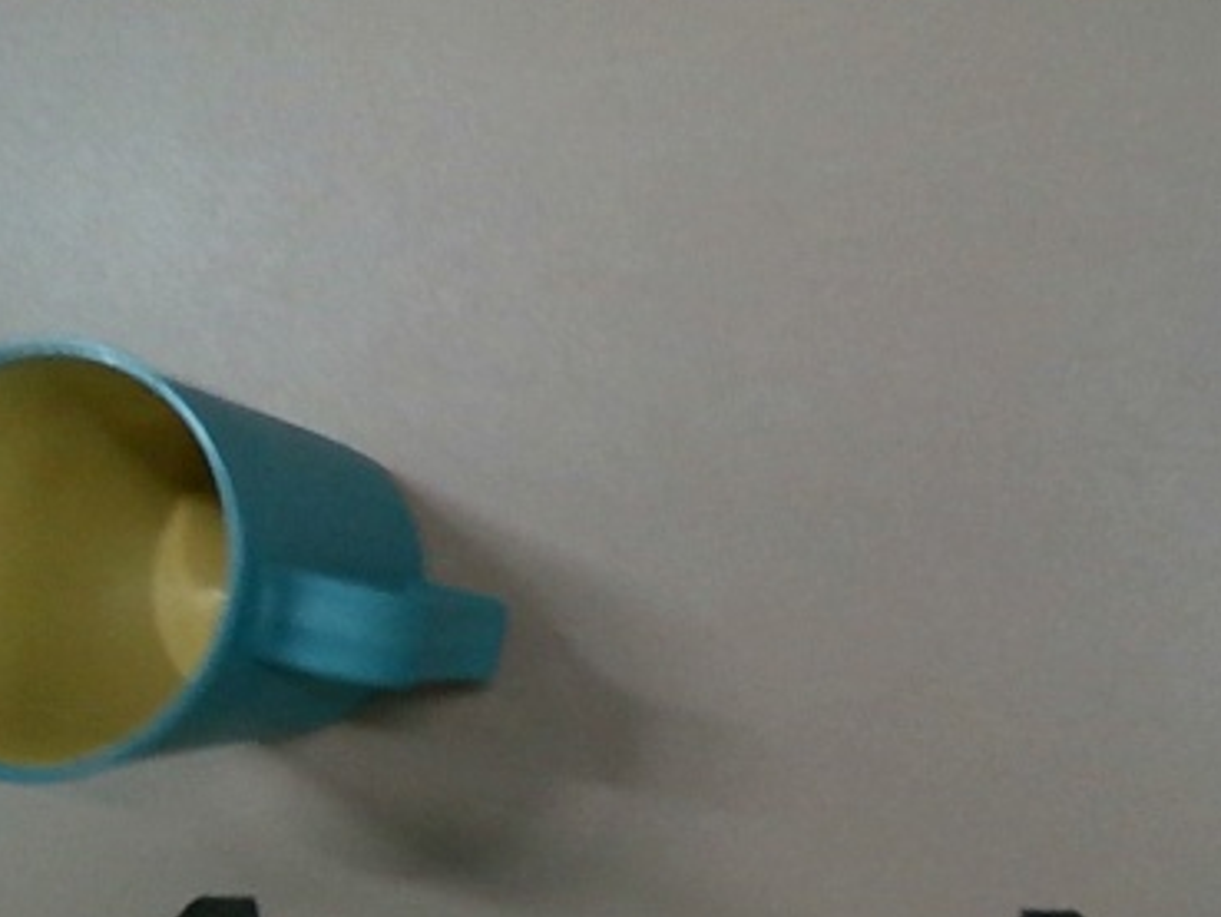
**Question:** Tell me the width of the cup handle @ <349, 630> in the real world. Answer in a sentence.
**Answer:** It measures about 1.9 centimeters.

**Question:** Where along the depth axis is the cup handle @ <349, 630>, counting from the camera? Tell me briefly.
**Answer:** Roughly 23.9 centimeters.

